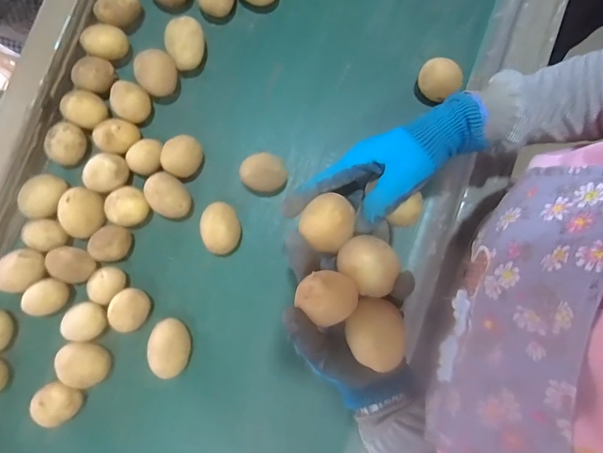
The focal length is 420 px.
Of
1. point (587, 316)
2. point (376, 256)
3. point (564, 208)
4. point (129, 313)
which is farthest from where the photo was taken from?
point (129, 313)

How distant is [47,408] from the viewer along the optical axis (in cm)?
48.3

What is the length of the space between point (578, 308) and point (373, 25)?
44.9 centimetres

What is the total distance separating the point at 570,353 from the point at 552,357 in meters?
0.011

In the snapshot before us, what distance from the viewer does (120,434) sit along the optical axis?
52.8 cm

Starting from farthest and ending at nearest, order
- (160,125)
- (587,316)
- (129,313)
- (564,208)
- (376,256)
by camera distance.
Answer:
(160,125), (129,313), (376,256), (564,208), (587,316)

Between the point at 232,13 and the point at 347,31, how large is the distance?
0.155 meters

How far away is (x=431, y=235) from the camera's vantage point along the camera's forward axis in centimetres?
51.2

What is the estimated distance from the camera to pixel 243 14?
558 mm

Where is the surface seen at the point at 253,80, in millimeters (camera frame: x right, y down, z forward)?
(-63, -192, 554)

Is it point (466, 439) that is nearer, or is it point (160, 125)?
point (466, 439)

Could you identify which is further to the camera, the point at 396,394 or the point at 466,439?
the point at 396,394

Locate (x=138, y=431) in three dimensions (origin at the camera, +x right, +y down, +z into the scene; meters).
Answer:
(-0.205, 0.258, 0.529)

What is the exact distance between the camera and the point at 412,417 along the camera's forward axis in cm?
36.4

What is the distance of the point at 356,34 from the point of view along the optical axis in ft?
1.807

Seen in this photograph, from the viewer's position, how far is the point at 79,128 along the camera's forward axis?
52.6 cm

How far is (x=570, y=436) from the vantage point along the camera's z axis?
0.700ft

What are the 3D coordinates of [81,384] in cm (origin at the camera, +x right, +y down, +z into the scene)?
(-25.7, 18.5, 49.2)

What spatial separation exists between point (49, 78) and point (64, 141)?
7.8 cm

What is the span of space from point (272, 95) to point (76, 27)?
9.90 inches

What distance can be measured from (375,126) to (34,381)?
55.0cm

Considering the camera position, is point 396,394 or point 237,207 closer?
point 396,394

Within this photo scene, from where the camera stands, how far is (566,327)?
23.1 cm
